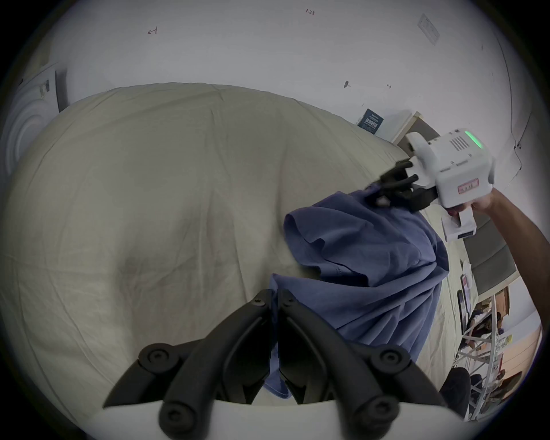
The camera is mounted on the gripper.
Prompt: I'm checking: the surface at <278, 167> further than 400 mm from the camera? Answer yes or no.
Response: No

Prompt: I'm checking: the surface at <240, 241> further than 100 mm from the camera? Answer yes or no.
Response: Yes

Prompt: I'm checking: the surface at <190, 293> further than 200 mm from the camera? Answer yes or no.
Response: No

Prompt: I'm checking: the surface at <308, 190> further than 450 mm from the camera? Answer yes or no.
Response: No

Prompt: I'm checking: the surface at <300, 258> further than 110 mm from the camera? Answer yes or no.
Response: Yes

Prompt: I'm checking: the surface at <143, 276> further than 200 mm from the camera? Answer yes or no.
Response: No

